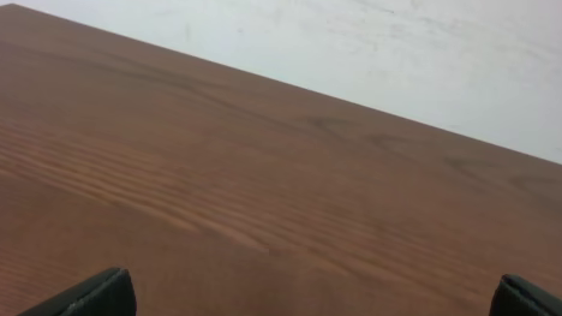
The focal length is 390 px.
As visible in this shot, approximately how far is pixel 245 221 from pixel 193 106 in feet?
0.688

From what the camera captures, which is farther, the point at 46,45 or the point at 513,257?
the point at 46,45

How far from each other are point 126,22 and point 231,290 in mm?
518

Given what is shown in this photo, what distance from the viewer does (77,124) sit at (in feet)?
1.389

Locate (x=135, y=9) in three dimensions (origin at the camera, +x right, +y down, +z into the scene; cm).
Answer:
(-22.9, -23.5, 62.8)

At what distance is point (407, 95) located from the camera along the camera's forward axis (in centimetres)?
60.6

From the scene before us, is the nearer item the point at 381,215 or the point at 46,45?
the point at 381,215

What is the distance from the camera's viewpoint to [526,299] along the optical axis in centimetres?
7.7

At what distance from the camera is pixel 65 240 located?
0.298 metres

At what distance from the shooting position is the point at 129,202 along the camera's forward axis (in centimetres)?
34.3

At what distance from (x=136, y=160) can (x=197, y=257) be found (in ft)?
0.442

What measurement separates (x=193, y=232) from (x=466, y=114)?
476 millimetres

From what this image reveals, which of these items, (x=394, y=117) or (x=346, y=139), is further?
(x=394, y=117)

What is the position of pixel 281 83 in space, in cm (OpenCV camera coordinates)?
(0.2, -11.9, 62.4)

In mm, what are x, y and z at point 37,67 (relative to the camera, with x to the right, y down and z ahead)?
(-303, -113, 506)

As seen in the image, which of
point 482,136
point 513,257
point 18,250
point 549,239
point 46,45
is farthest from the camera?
point 482,136

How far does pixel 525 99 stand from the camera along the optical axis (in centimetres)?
57.0

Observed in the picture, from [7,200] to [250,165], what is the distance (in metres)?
0.210

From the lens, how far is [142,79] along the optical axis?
53.7 cm

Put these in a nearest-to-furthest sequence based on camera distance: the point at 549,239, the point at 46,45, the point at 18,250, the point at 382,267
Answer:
1. the point at 18,250
2. the point at 382,267
3. the point at 549,239
4. the point at 46,45

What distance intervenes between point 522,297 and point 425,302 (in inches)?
10.17

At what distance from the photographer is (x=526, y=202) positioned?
1.555 feet

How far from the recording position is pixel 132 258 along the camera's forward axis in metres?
0.296
